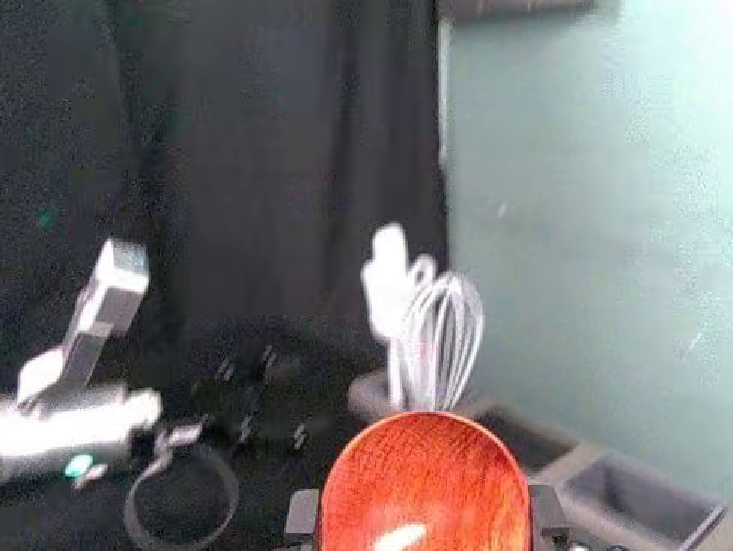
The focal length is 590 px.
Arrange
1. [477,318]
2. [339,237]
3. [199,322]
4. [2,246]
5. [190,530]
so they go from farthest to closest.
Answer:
[339,237], [199,322], [2,246], [190,530], [477,318]

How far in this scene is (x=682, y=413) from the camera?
80.6 centimetres

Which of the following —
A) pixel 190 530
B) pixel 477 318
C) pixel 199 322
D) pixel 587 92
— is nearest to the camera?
pixel 477 318

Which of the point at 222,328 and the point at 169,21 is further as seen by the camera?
the point at 222,328

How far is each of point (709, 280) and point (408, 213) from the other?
0.469 m

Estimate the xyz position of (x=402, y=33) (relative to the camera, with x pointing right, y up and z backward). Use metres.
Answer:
(0.057, 0.379, -0.937)

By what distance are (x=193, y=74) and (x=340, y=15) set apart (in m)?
0.243

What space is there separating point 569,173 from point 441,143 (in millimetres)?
235

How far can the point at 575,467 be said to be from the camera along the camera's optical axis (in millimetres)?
305

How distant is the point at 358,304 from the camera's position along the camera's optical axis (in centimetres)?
105.2

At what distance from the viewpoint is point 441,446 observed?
0.533 feet

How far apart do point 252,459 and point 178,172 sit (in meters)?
0.445

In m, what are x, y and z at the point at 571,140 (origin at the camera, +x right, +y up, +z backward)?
(0.294, 0.193, -0.846)

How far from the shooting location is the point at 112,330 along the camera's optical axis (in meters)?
0.371

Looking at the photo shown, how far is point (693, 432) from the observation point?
80.2cm

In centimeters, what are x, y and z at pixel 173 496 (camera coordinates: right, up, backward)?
(-17.8, -20.4, -54.4)

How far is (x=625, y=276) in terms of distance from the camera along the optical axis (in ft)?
2.713

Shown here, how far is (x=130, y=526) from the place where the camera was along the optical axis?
505 mm

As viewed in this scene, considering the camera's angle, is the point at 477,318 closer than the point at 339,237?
Yes

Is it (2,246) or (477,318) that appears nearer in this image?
(477,318)

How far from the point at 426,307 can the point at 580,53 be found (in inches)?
23.86

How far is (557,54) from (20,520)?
33.05 inches

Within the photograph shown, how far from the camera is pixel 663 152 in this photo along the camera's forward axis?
75.6cm
